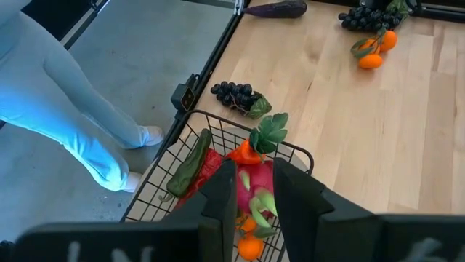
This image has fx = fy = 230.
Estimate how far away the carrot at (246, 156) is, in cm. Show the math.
True size: about 3.7 cm
Endpoints: (237, 147), (254, 164)
Size in the image = sqrt((254 - 237)^2 + (164 - 147)^2) = 24 px
Depth = focal length * true size / size in the image = 230 * 3.7 / 24 = 35.5 cm
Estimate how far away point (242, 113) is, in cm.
52.9
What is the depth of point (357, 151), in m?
0.462
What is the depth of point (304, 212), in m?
0.070
